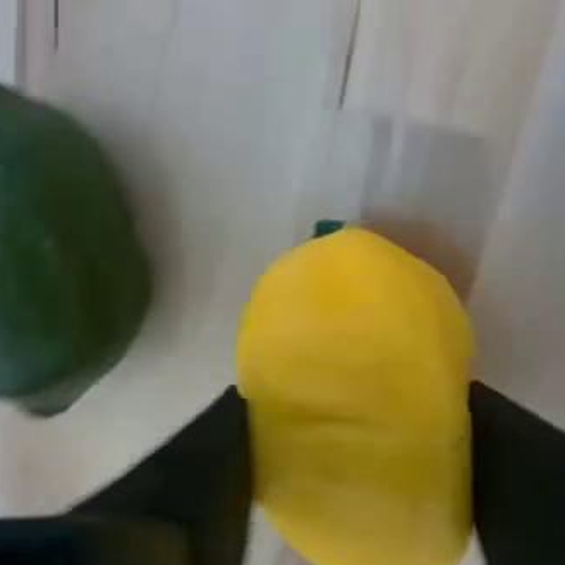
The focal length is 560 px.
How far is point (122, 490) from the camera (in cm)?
6.6
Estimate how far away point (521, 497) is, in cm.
7.5
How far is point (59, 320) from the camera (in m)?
0.120
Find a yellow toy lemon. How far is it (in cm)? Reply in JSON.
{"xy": [354, 351], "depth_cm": 8.9}
